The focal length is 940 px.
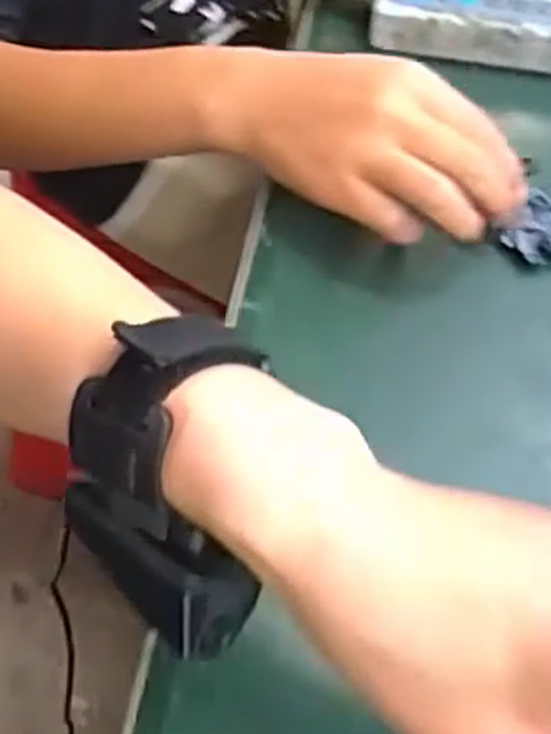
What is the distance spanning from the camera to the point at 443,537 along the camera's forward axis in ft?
0.775

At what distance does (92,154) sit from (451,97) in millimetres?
203

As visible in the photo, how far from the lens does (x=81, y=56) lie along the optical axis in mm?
497

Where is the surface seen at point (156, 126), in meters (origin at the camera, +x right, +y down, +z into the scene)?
(-0.061, -0.124, 0.473)

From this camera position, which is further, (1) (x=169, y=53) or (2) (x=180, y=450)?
(1) (x=169, y=53)

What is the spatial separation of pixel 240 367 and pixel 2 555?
0.899 m

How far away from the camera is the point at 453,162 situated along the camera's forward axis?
40.3 centimetres

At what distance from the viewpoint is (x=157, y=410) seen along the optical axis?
0.262 m

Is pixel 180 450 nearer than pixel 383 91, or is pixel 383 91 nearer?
pixel 180 450

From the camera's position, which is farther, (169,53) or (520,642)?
(169,53)

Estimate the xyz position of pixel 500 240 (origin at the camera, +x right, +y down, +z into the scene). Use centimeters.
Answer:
(10.8, -6.1, 44.4)

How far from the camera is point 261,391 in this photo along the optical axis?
275 millimetres

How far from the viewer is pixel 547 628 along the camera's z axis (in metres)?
0.215

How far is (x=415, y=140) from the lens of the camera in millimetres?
405

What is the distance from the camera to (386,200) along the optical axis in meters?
0.403

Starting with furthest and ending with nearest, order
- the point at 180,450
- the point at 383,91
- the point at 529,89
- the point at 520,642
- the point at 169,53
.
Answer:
the point at 529,89
the point at 169,53
the point at 383,91
the point at 180,450
the point at 520,642

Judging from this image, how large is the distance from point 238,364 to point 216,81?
0.731ft

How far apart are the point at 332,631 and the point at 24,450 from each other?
3.165ft

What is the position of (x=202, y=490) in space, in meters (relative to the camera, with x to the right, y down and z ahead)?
(-0.019, 0.032, 0.252)

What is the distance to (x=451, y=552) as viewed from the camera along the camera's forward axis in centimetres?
23.2

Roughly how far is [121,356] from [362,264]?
0.624 feet

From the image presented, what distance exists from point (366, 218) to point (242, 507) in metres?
0.200

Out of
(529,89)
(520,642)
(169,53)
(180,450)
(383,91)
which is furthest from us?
(529,89)
